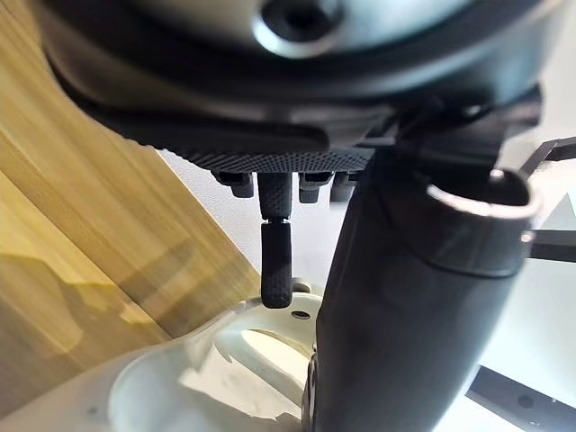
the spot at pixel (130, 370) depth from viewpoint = 11.0 centimetres
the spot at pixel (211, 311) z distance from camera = 17.0 centimetres
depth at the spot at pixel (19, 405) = 9.2 centimetres
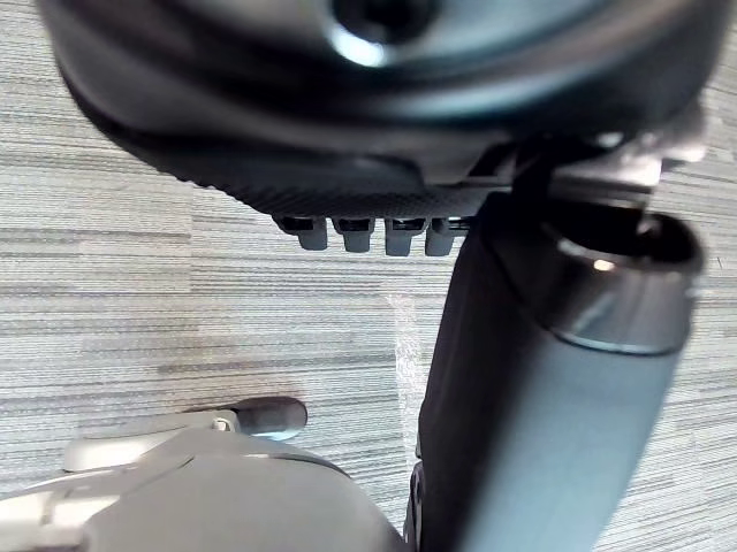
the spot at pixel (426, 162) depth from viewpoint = 4.6 centimetres
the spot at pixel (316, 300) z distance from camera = 56.5 centimetres
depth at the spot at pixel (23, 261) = 47.3 centimetres
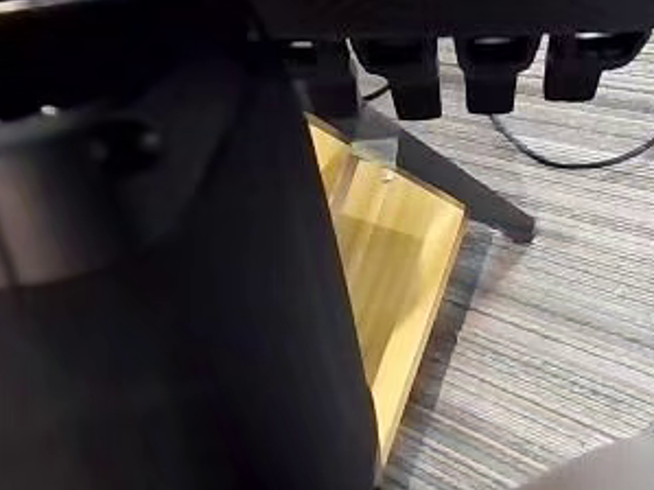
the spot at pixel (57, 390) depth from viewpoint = 4.5 centimetres
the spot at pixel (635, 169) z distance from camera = 57.7 centimetres
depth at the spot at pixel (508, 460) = 60.4 centimetres
